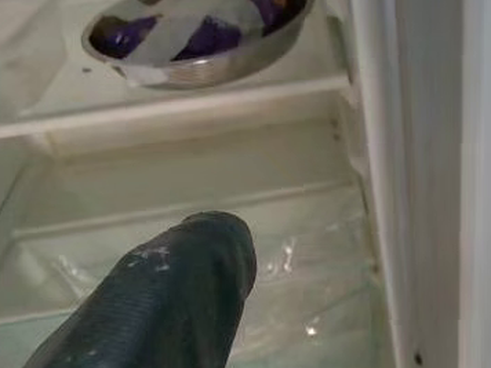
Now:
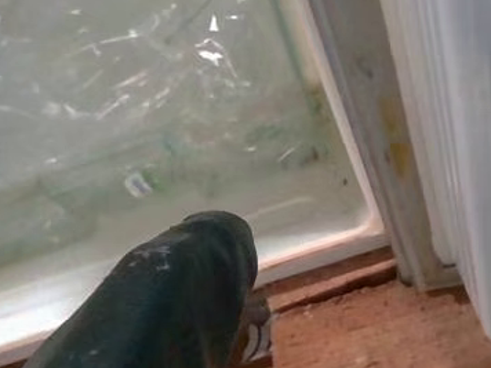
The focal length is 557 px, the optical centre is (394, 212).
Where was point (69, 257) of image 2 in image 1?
out of view
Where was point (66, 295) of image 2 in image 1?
out of view
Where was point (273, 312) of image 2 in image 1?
out of view
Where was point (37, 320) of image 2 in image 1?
out of view
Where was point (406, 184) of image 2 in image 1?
out of view
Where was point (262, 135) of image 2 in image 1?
out of view
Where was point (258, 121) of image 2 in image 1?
[330, 362]
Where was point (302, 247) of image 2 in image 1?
out of view
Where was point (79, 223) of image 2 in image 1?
out of view
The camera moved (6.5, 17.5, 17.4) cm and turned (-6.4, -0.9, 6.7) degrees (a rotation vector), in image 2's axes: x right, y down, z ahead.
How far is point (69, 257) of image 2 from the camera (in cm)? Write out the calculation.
Match in image 1: out of view, so can't triangulate
Depth: about 47.9 cm
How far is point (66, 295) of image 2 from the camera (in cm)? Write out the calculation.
Match in image 1: out of view, so can't triangulate
Depth: about 45.6 cm
